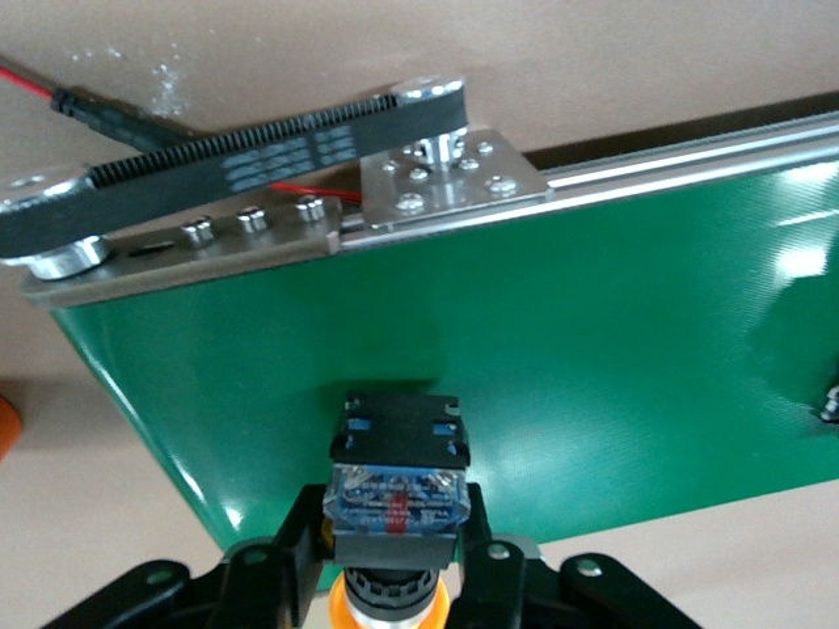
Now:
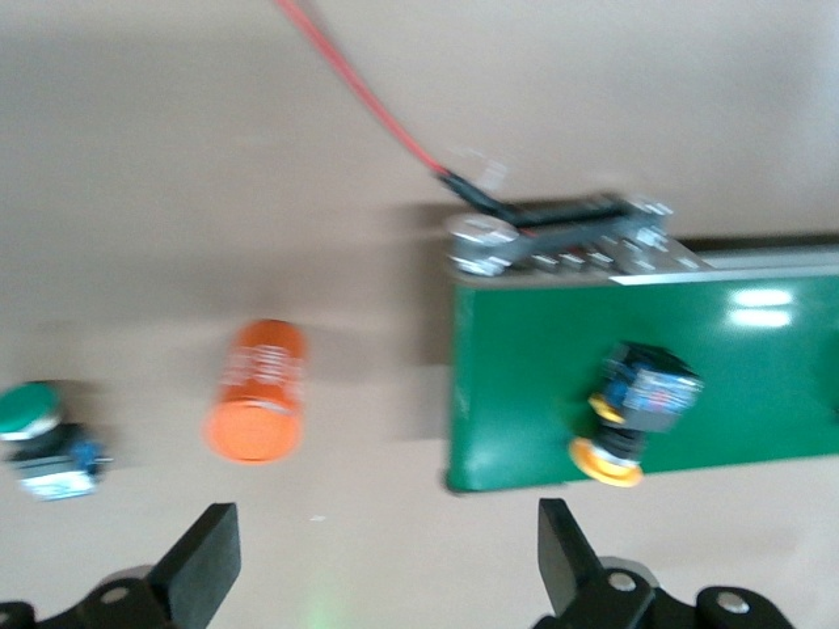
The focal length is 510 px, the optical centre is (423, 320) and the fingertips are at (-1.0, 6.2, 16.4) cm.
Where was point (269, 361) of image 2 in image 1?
out of view
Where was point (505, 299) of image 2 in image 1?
[130, 315]
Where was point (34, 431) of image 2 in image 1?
out of view
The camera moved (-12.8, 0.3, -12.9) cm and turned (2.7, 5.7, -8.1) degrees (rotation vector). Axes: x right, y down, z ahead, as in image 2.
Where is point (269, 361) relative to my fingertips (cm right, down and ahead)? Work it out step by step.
Match in image 1: out of view, so can't triangulate
Depth ≈ 28.5 cm
Right of the camera = (x − centre x) × depth / focal length = (269 − 423) × 28.5 / 510 = -8.6 cm
Down from the camera = (y − centre y) × depth / focal length = (361 − 320) × 28.5 / 510 = 2.3 cm
Offset = (right, down, depth) − fingertips = (-8.6, 2.3, 28.5) − (-1.0, 6.2, 16.4) = (-7.6, -3.9, 12.1) cm
Between the fingers? no
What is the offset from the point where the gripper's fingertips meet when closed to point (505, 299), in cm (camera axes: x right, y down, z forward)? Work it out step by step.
Match in image 1: (130, 315)
Lens distortion: small
Corrected for the turn = (130, 315) rotated by (-2.7, -5.7, 8.1) degrees = (61, 292)
Shift in x = 61 − 505 = -444 px
Pixels from centre = 61 − 423 = -362 px
Depth = (focal length × move right − pixels from centre × move ahead) / shift = (510 × (-12.8) − (-362) × (-12.9)) / (-444) = (-6528 − 4669.8) / (-444) = -11197.8 / (-444) = 25.2 cm
Right of the camera = (x − centre x) × depth / focal length = (505 − 423) × 25.2 / 510 = 4.1 cm
Down from the camera = (y − centre y) × depth / focal length = (299 − 320) × 25.2 / 510 = -1.0 cm
Offset = (right, down, depth) − fingertips = (4.1, -1.0, 25.2) − (-1.0, 6.2, 16.4) = (5.1, -7.2, 8.8) cm
Between the fingers? no
